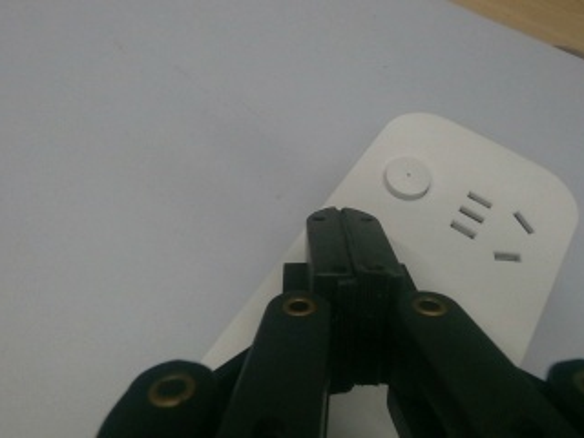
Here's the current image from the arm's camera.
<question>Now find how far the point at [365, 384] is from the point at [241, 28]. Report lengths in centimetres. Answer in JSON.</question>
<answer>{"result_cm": 18.8}</answer>
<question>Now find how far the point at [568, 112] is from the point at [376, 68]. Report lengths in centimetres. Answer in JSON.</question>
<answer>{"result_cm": 9.1}</answer>
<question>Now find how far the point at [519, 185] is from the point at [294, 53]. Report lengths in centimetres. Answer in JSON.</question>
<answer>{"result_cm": 12.3}</answer>
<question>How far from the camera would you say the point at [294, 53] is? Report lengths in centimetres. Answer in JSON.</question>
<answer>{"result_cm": 19.7}</answer>
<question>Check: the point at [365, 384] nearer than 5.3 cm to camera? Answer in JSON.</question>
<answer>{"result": false}</answer>
